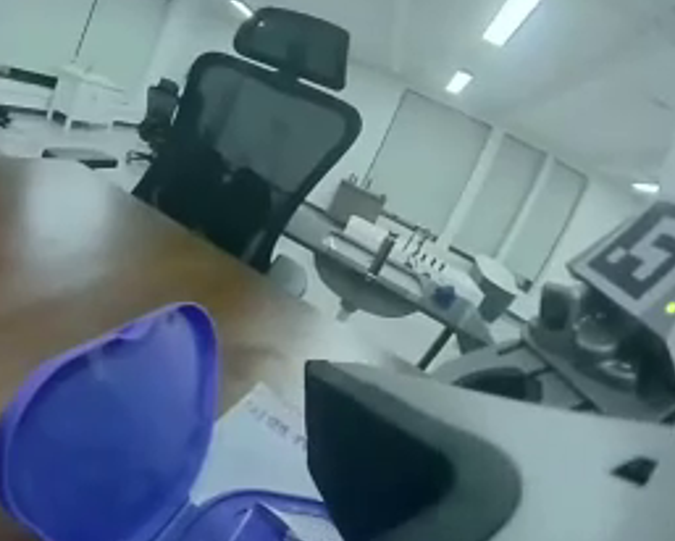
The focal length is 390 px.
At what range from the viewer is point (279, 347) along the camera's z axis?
340 mm

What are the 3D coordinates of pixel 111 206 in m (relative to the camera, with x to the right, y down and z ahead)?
(-0.249, -0.068, 0.396)

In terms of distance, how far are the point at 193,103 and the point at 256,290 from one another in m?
0.821

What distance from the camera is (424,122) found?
19.978 feet

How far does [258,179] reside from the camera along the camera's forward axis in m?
1.013

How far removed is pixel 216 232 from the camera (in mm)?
1037

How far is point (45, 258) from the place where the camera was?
0.243m

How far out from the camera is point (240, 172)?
1.009m

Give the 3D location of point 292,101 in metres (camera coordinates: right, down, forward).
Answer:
(-0.096, -0.448, 1.025)

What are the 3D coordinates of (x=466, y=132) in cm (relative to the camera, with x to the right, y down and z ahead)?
(200.8, -194.6, 613.5)

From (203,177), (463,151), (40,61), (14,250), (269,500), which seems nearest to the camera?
(269,500)

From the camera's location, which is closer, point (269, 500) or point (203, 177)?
point (269, 500)

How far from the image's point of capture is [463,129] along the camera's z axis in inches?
241.31

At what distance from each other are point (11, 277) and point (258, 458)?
19.2 cm

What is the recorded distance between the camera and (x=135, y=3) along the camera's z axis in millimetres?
4255

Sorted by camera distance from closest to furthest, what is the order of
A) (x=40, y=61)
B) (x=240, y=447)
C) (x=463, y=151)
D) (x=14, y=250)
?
(x=240, y=447), (x=14, y=250), (x=40, y=61), (x=463, y=151)

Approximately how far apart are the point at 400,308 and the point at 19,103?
15.299 feet

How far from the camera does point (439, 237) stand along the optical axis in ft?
21.537

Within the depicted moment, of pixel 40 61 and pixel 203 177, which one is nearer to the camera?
pixel 203 177

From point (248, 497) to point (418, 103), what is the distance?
21.338 feet

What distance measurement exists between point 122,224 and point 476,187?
255.28 inches

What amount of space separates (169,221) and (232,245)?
593 millimetres

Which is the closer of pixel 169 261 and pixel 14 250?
pixel 14 250
